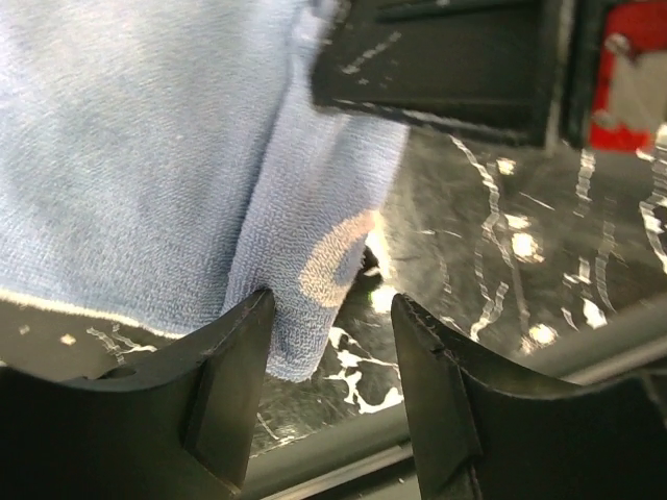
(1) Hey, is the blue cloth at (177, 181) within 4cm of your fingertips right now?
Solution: no
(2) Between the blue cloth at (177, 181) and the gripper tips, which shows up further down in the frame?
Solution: the gripper tips
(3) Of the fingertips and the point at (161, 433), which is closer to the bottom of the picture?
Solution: the point at (161, 433)
